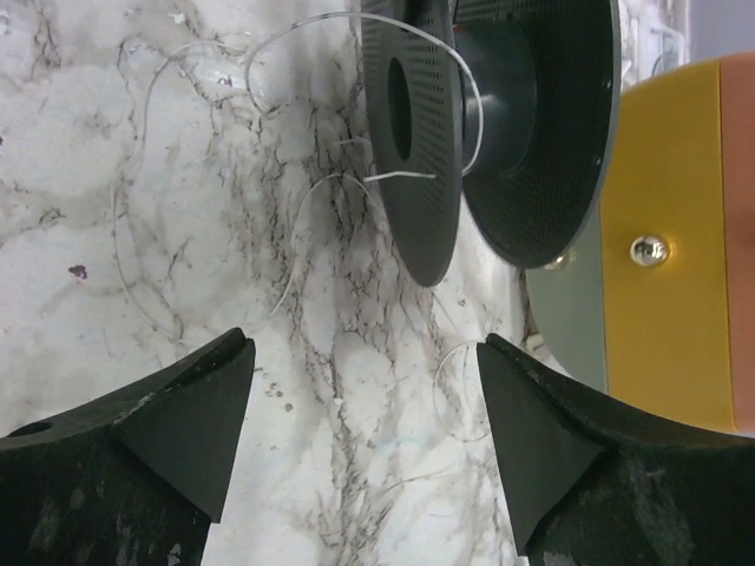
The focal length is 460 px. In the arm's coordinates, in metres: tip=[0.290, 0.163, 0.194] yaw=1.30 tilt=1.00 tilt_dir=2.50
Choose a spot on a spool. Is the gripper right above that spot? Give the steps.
Spool: pixel (540, 58)
Where the gripper would land: (240, 324)
Gap right in the picture: about 0.103 m
Gap up in the picture: about 0.128 m
Picture right, in the arm's axes = (cos(yaw), sin(yaw)) = (cos(1.30), sin(1.30)) = (0.267, 0.964)
Picture up, in the arm's axes = (-sin(yaw), cos(yaw)) = (-0.964, 0.267)
Move = gap right * picture right + gap up * picture up = 0.103 * (0.267, 0.964) + 0.128 * (-0.964, 0.267) = (-0.096, 0.133) m
Target = tip + move = (0.290, 0.163) + (-0.096, 0.133) = (0.194, 0.296) m
Distance to move = sqrt((-0.096)^2 + 0.133^2) = 0.164 m
Lined up (within 0.02 m)? 0.164 >= 0.02, so no
